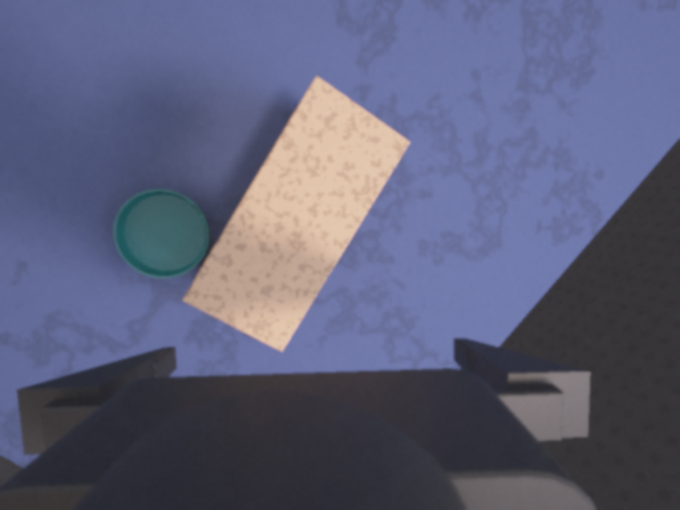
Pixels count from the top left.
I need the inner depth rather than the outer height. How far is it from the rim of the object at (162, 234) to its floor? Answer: 0.009m
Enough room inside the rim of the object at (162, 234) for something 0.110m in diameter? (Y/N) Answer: N
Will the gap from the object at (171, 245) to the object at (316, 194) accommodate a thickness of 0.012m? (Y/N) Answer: N
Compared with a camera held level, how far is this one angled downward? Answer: 77 deg
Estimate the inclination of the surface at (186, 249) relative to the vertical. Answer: 90 deg
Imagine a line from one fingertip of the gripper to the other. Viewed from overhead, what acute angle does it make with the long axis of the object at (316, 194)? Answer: 56 deg
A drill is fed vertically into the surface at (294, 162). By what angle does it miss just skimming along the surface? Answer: 90 deg
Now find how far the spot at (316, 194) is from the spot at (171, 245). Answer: 0.119m
